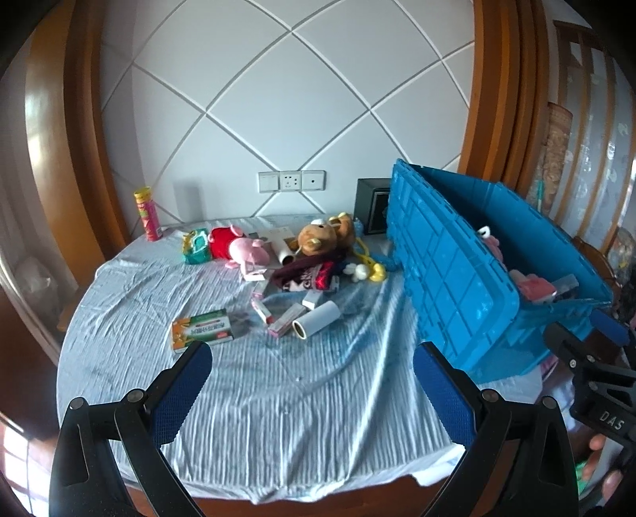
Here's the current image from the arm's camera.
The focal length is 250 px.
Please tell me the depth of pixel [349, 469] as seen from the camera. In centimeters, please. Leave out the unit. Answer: 30.8
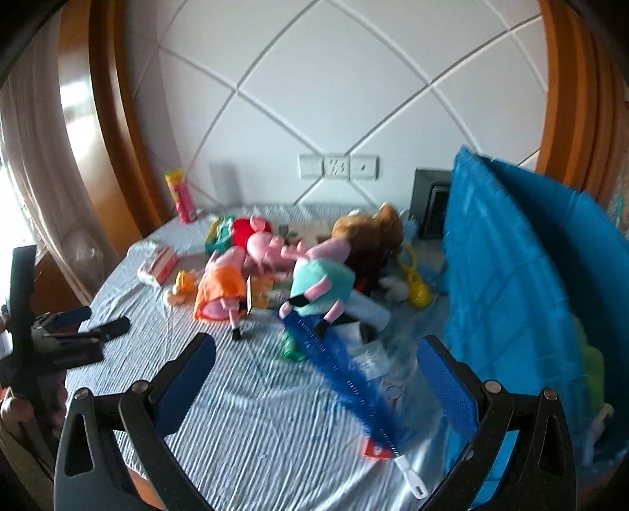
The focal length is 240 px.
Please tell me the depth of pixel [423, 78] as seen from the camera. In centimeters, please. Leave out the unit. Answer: 49.4
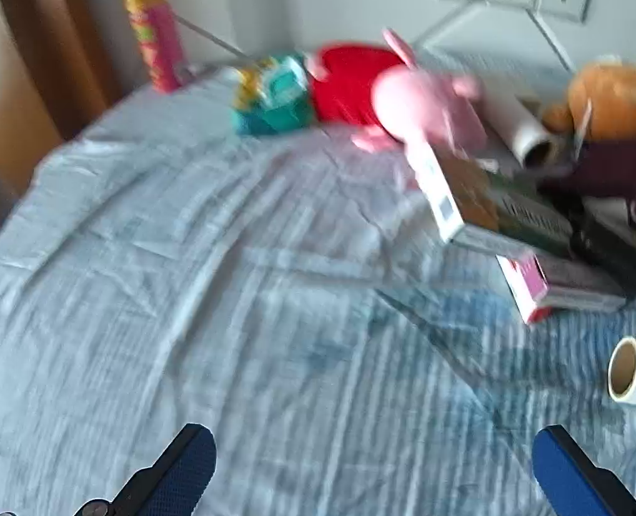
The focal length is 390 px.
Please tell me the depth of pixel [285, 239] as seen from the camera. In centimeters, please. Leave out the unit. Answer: 32.7
